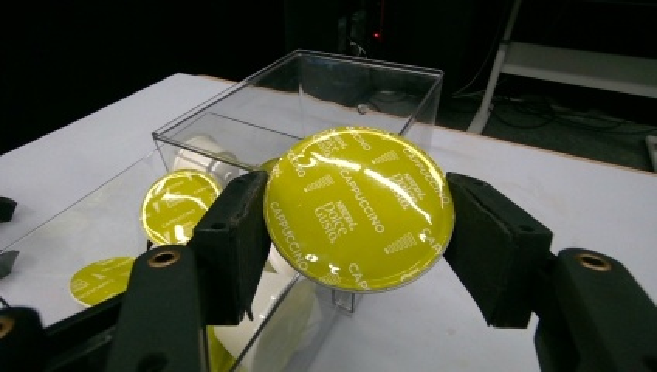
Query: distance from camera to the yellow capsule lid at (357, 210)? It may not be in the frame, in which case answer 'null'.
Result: roughly 8.1 centimeters
